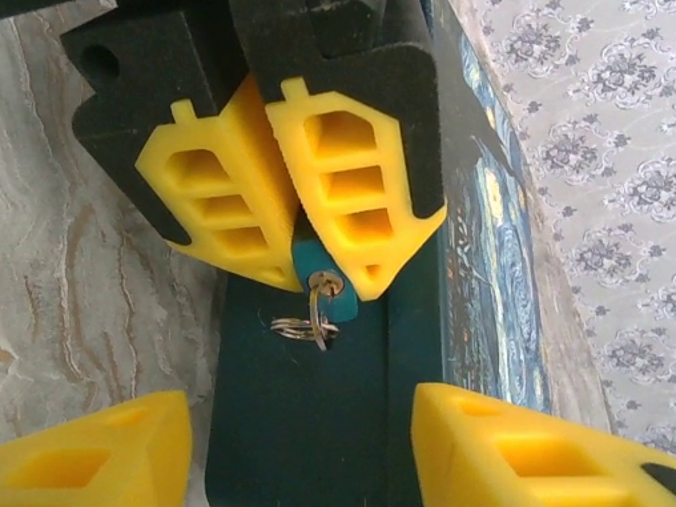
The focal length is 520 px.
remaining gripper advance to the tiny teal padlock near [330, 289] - 3.1 cm
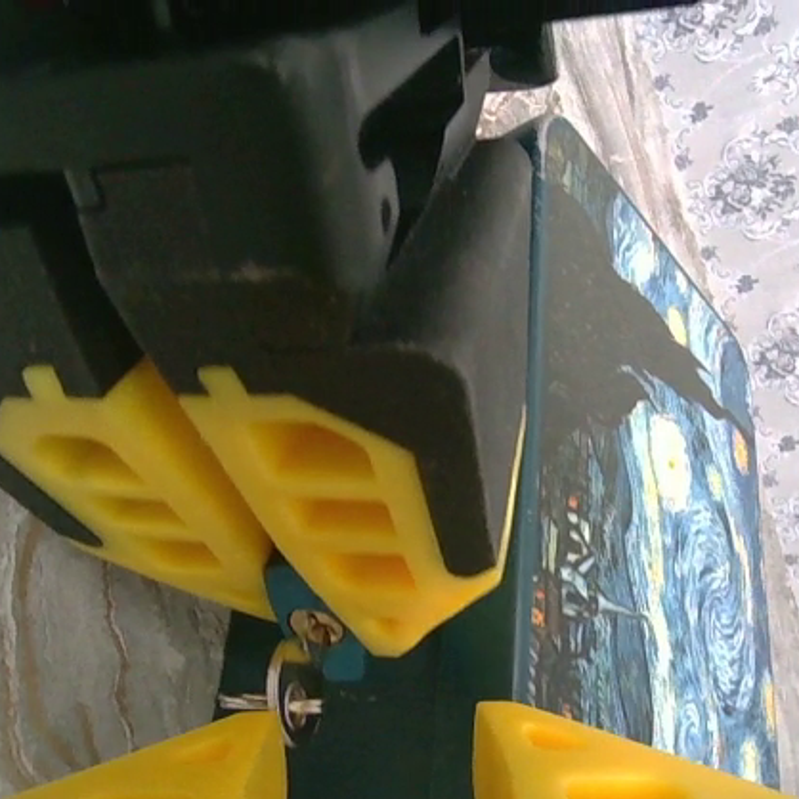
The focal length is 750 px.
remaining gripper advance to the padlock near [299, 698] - 1.3 cm
